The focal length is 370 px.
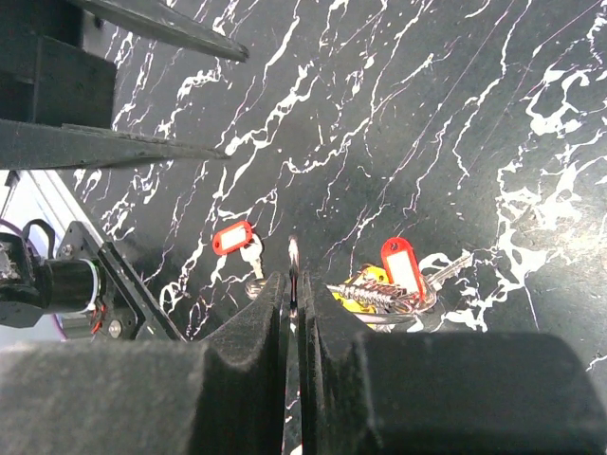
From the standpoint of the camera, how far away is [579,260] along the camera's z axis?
207 mm

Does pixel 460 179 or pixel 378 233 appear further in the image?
pixel 378 233

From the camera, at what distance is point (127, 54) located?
47.1 cm

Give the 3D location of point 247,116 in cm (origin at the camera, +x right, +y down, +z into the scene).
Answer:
(-5.4, -10.8, 35.2)

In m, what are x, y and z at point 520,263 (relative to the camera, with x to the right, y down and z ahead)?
(0.130, 0.020, 0.223)

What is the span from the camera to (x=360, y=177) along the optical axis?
28.4 centimetres

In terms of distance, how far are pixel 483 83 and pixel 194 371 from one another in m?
0.27

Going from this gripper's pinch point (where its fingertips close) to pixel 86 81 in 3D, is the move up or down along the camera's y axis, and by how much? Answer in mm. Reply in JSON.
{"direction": "up", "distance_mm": 95}

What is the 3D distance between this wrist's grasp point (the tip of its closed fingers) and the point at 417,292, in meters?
0.14

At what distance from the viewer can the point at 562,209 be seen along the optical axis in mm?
214

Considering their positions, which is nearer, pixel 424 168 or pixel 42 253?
pixel 424 168

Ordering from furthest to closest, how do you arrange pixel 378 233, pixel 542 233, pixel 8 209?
1. pixel 8 209
2. pixel 378 233
3. pixel 542 233

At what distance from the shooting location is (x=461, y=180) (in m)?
0.24

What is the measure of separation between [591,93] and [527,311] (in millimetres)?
131

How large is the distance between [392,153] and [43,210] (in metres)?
0.54

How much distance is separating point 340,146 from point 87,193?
0.37 metres

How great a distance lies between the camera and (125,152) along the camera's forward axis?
0.17m

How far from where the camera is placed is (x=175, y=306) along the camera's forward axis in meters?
0.38

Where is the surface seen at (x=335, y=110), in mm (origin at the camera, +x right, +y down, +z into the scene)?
(25, -97, 301)

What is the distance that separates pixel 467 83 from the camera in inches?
9.79

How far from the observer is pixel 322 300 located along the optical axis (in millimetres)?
110

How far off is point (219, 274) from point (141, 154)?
0.624ft

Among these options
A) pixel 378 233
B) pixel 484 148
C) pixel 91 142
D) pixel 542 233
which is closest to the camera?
pixel 91 142

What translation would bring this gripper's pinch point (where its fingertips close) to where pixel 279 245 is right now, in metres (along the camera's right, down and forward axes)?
(-0.013, -0.005, 0.169)

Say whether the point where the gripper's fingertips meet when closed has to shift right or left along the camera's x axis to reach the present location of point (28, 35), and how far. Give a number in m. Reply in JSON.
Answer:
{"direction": "left", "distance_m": 0.111}

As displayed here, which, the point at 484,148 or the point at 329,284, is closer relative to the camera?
the point at 484,148

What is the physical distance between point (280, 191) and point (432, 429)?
0.30 metres
